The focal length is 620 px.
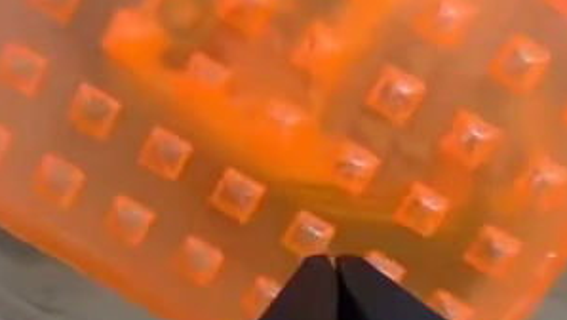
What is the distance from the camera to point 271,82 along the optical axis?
0.127m

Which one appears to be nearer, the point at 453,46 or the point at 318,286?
the point at 318,286

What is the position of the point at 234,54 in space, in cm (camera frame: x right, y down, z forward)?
(-1.0, -2.2, 12.7)

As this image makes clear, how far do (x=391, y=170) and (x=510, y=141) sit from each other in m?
0.025

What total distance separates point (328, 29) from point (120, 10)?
43 mm

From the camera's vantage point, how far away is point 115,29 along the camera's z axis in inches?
5.03

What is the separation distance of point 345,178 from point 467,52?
0.035 metres

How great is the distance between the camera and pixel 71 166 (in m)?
0.134

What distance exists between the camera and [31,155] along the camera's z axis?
0.134 metres

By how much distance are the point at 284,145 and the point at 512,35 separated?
50 mm

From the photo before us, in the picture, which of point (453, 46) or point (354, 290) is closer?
point (354, 290)

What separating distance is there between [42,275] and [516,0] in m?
0.157

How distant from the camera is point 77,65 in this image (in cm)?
13.0

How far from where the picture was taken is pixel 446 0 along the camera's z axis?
4.78 inches

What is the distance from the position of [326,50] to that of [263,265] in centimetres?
4.7

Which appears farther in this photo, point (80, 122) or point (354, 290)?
point (80, 122)

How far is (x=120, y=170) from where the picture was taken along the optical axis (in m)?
0.134

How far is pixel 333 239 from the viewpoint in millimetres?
131

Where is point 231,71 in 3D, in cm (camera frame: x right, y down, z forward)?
(-1.1, -1.8, 12.8)

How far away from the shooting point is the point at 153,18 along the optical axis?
0.415 ft

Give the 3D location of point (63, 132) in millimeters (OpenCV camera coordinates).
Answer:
(-48, -6, 133)
